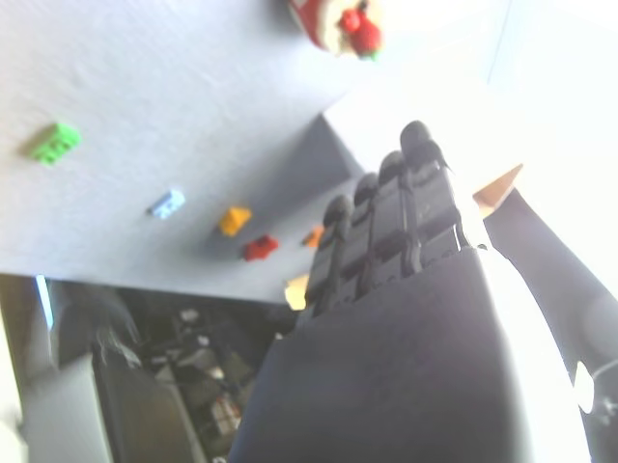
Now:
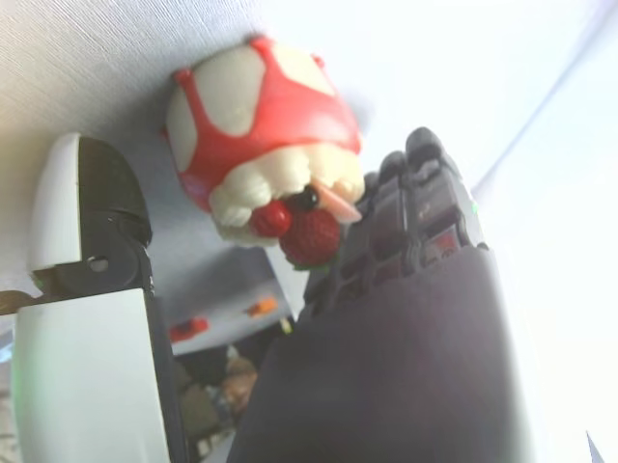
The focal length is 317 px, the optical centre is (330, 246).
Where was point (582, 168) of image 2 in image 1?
[554, 41]
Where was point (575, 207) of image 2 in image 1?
[559, 79]
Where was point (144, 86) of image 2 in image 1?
out of view
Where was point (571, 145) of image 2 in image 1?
[541, 25]
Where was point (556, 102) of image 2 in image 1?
out of view
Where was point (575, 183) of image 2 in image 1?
[553, 57]
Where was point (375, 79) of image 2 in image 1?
out of view
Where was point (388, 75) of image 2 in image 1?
out of view
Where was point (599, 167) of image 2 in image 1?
[565, 35]
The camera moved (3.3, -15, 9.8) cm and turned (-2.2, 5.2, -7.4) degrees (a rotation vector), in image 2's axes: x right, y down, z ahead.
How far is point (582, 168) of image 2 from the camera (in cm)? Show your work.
In image 1: (554, 41)
Lens distortion: small
With the camera's turn undone = (554, 41) rotated by (2.2, -5.2, 7.4) degrees = (542, 65)
Disparity in y = 65 - 168 = -103 px
Pixels from centre = 65 - 246 = -181 px
Depth = (focal length · move down - pixels from centre · move ahead) / disparity = (317 · (-15) - (-181) · 9.8) / (-103) = (-4755 - (-1773.8)) / (-103) = -2981.2 / (-103) = 28.9 cm
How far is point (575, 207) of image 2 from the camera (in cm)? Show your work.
In image 1: (559, 79)
Lens distortion: small
With the camera's turn undone = (559, 79) rotated by (2.2, -5.2, 7.4) degrees = (541, 102)
Disparity in y = 102 - 207 = -105 px
Pixels from centre = 102 - 246 = -144 px
Depth = (focal length · move down - pixels from centre · move ahead) / disparity = (317 · (-15) - (-144) · 9.8) / (-105) = (-4755 - (-1411.2)) / (-105) = -3343.8 / (-105) = 31.8 cm
